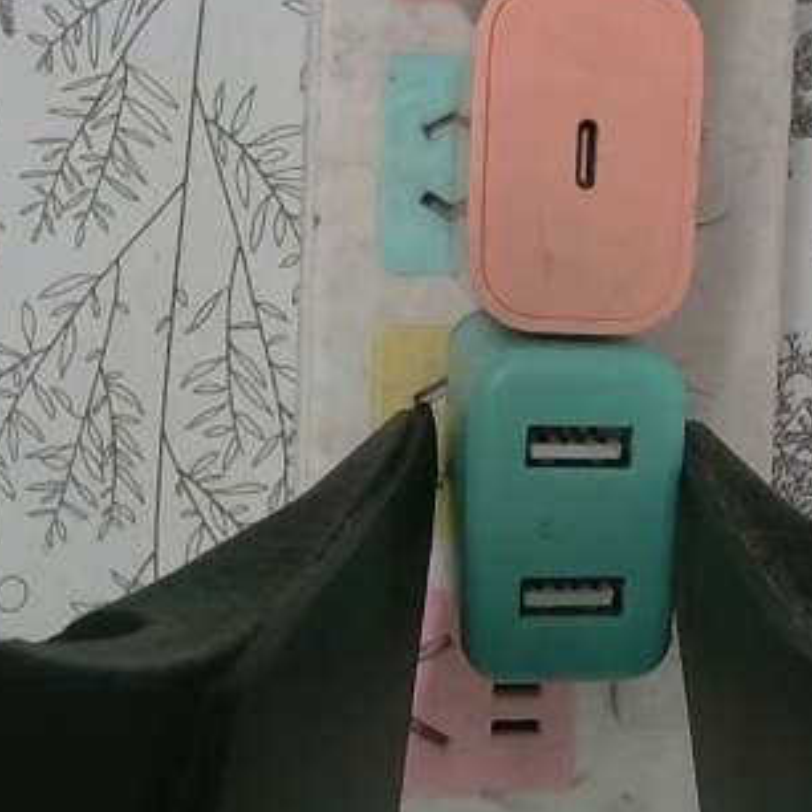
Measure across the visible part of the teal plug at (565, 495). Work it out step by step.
True span ≈ 4.0 cm
Endpoints: (565, 340), (565, 680)
Span in pixels = 680 - 340 = 340 px
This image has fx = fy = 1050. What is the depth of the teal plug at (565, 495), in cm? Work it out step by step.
Distance = focal length * true span / span in pixels = 1050 * 4.0 / 340 = 12.4 cm
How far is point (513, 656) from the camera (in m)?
0.122
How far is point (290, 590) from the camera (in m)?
0.084
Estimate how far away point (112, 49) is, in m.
0.182
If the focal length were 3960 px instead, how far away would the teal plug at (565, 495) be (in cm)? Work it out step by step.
Distance = focal length * true span / span in pixels = 3960 * 4.0 / 340 = 46.6 cm
